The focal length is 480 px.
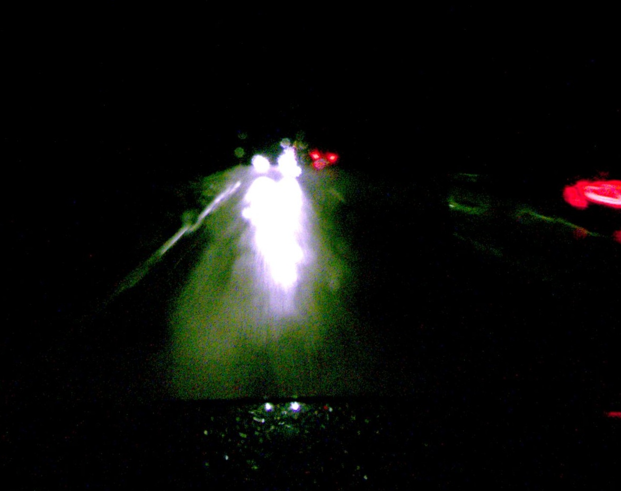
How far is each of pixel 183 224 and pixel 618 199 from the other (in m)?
7.50

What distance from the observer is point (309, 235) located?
9.40 metres

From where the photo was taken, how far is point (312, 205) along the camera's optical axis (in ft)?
45.7

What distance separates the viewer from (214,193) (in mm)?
15545

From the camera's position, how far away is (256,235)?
9.55m

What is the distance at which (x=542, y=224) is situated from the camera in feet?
18.4

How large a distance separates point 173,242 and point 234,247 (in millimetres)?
1061

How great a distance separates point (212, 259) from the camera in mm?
7618

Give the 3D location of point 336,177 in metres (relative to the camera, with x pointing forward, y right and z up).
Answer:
(26.47, 1.33, 3.66)

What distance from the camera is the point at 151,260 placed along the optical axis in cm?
682

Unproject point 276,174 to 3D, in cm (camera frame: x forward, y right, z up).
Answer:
(2812, -212, 409)

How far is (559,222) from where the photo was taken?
538cm

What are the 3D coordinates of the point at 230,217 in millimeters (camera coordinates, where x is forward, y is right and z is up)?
(11877, -2012, 666)

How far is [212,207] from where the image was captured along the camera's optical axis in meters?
13.2
